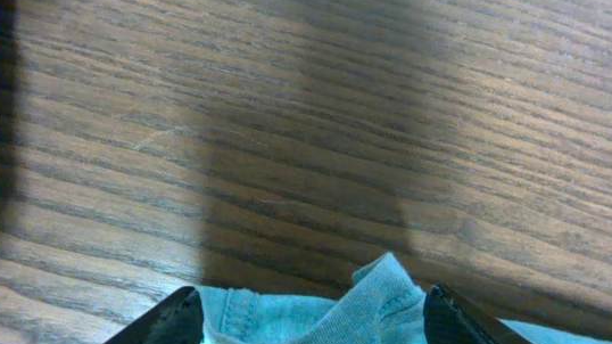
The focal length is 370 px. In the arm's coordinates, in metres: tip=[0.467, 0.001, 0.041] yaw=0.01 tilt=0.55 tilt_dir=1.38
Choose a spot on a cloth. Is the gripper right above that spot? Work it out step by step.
Cloth: at (278, 336)
Going straight down, the gripper lands at: (296, 270)
Gap right in the picture: about -0.006 m
Gap up in the picture: about -0.023 m
Picture right, in the arm's axes = (cos(yaw), sin(yaw)) = (cos(0.01), sin(0.01)) = (1.000, 0.010)
Picture up, in the arm's axes = (-sin(yaw), cos(yaw)) = (-0.010, 1.000)
Move = gap right * picture right + gap up * picture up = -0.006 * (1.000, 0.010) + (-0.023) * (-0.010, 1.000) = (-0.006, -0.023) m
Goal = tip + move = (0.467, 0.001) + (-0.006, -0.023) = (0.461, -0.022) m
Distance to move = sqrt((-0.006)^2 + (-0.023)^2) = 0.024 m
Lined up (within 0.02 m)? 0.024 >= 0.02, so no
